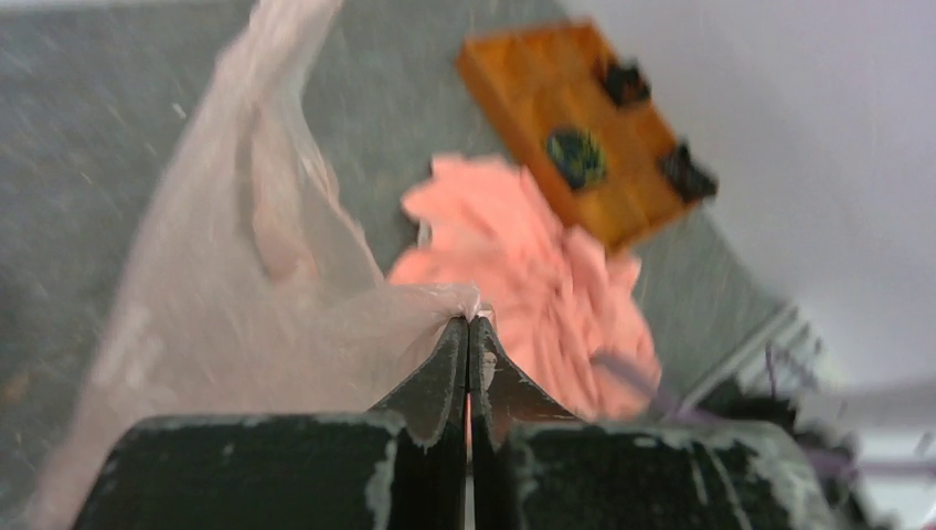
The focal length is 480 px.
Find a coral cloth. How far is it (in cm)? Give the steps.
Pixel: (556, 289)
Edge pixels: (410, 191), (660, 371)
Apparent size = sqrt((660 - 410)**2 + (371 - 191)**2) = 308 px
Actual size ~ 35.1 cm
Depth = focal length * actual size / apparent size = 480 * 35.1 / 308 = 54.7 cm
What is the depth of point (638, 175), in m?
0.66
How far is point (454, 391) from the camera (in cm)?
8.8
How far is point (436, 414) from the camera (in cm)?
7.6
